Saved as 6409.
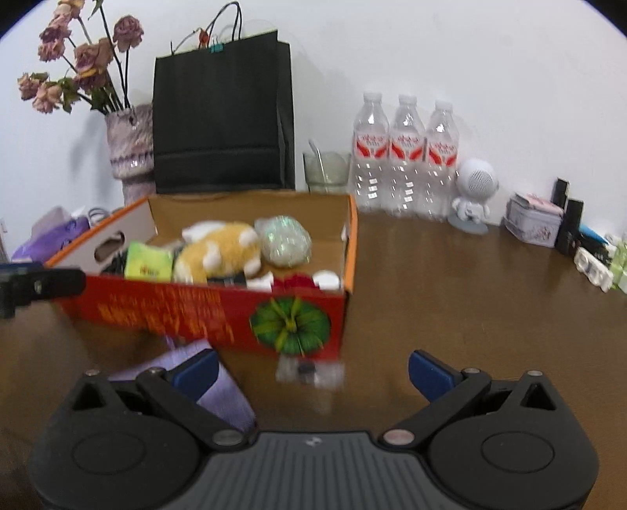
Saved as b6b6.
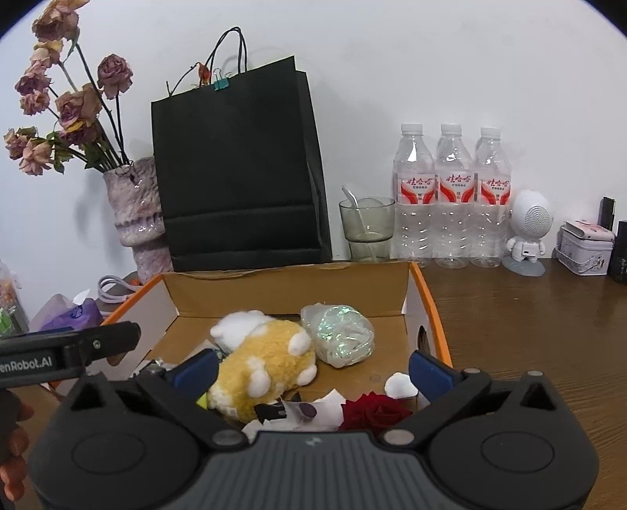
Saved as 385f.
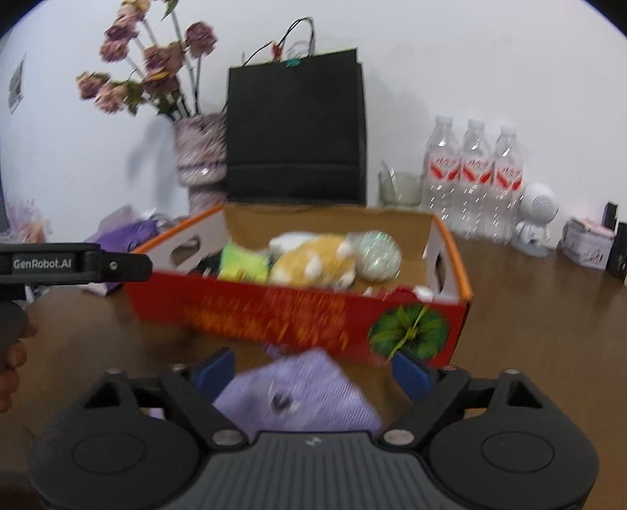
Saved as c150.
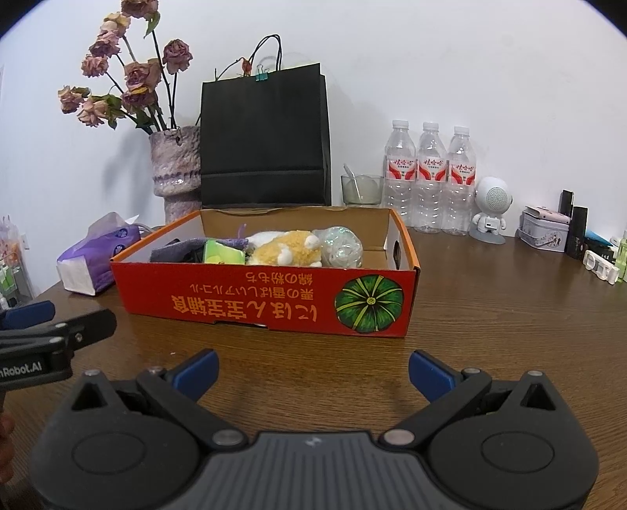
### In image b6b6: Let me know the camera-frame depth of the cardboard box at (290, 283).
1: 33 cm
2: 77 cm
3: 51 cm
1

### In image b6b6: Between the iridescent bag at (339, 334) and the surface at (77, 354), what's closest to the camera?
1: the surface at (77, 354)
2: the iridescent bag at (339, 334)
1

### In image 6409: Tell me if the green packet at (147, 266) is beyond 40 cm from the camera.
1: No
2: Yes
1

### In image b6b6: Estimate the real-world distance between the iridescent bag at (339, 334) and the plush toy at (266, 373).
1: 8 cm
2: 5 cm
1

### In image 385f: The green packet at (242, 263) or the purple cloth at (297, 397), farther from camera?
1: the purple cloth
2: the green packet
2

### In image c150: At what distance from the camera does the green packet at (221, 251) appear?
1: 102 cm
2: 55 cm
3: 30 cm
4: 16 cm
3

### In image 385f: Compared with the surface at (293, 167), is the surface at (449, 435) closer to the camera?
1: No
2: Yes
2

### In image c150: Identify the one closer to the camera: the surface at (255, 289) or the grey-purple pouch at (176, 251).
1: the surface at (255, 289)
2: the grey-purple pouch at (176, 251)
1

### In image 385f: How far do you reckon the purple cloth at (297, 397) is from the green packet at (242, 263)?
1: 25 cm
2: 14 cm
2

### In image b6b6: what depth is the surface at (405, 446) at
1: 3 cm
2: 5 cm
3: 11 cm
2

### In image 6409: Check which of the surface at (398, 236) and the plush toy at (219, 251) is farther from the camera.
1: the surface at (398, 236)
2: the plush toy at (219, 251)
1

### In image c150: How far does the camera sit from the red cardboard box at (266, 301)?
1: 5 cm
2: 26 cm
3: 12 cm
2

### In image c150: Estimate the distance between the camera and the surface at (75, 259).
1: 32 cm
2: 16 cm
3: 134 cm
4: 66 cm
1

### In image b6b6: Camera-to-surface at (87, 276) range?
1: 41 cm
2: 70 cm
2

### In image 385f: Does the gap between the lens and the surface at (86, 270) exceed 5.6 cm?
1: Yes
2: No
1

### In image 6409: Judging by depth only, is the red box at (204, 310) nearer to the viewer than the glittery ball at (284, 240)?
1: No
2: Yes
2

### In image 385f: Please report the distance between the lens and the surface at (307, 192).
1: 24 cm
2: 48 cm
2

